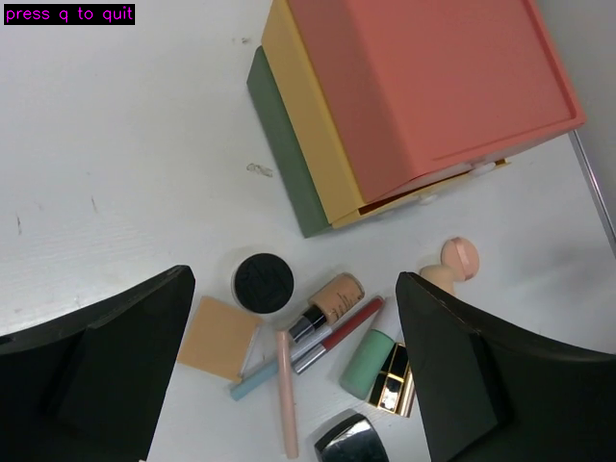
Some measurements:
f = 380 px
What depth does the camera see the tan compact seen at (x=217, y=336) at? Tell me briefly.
Roughly 14.8 inches.
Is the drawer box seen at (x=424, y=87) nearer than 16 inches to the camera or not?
Yep
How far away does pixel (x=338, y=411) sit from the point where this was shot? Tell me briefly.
About 16.2 inches.
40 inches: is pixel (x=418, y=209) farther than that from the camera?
Nope
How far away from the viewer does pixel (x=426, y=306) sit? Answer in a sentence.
The camera is 4.4 inches from pixel (x=426, y=306).
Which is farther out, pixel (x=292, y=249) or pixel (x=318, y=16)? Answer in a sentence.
Pixel (x=292, y=249) sits farther back.
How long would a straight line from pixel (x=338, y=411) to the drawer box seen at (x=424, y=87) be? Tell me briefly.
roughly 13.2 inches
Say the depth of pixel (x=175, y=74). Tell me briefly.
Roughly 16.6 inches from the viewpoint.
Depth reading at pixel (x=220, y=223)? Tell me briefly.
16.0 inches, roughly.
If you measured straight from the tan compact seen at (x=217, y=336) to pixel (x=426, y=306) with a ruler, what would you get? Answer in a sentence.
I'd say 11.9 inches.
